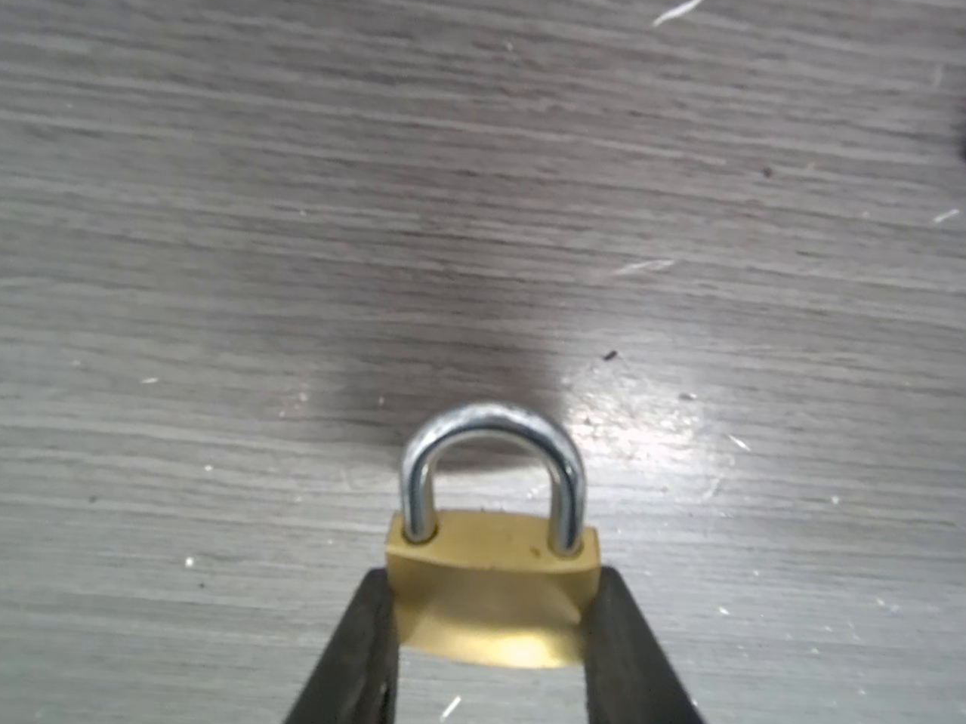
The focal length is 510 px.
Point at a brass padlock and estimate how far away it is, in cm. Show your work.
Position in the image: (491, 576)
Edge pixels: (483, 663), (507, 404)
Apparent size = √((507 − 483)² + (663 − 404)²) = 260 px
Actual size ≈ 4.4 cm
Depth = focal length × actual size / apparent size = 510 × 4.4 / 260 = 8.6 cm
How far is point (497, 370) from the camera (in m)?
0.106
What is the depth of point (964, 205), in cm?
9.6
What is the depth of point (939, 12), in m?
0.084
